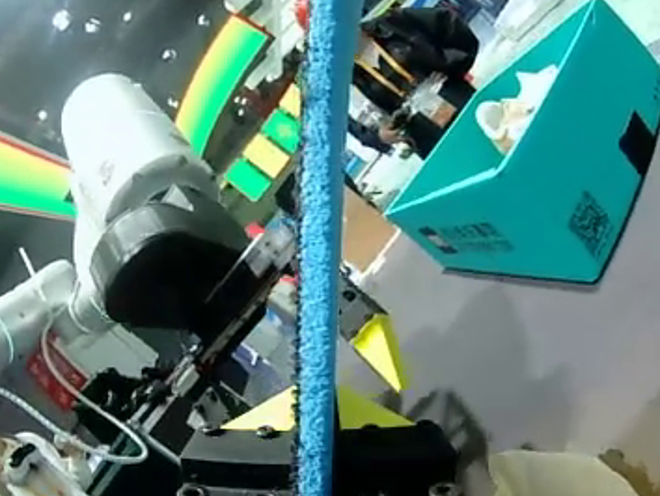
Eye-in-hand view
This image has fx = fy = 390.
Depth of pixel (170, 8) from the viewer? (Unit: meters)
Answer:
5.322 m
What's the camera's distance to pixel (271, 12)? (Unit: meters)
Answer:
6.962 m
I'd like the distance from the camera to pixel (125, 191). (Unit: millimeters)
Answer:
240 mm
